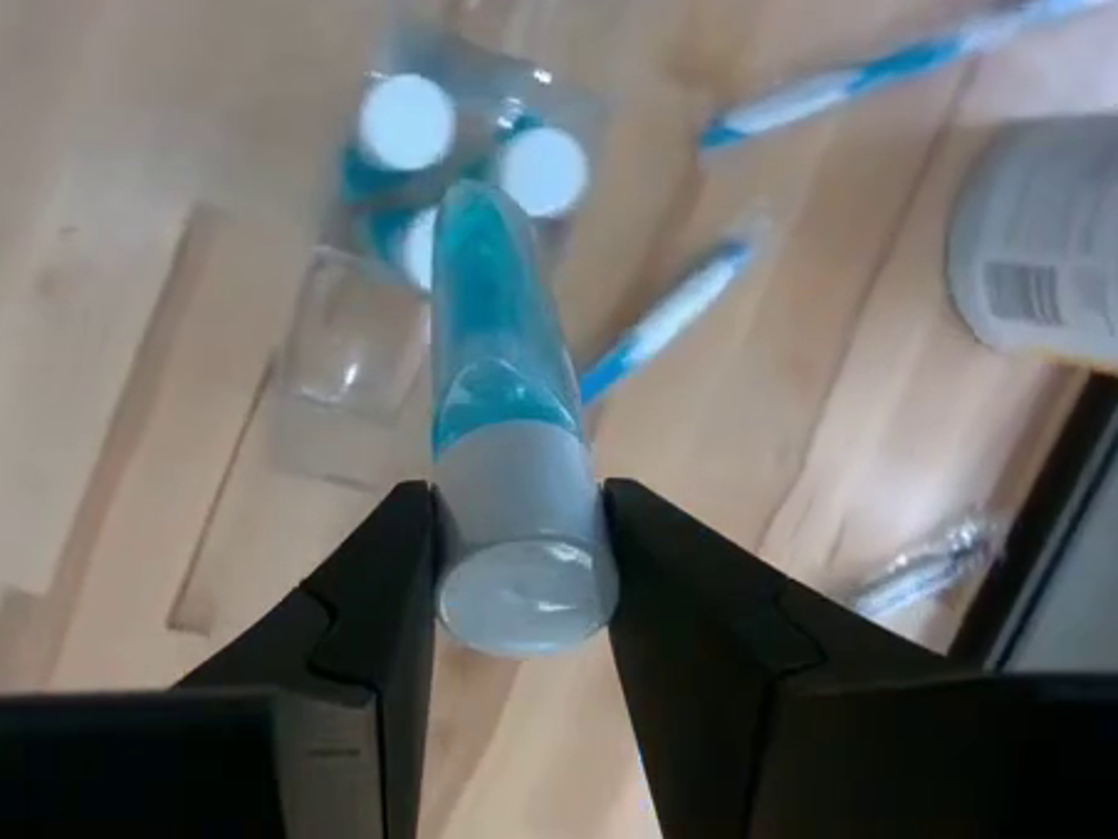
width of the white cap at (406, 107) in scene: 23 millimeters
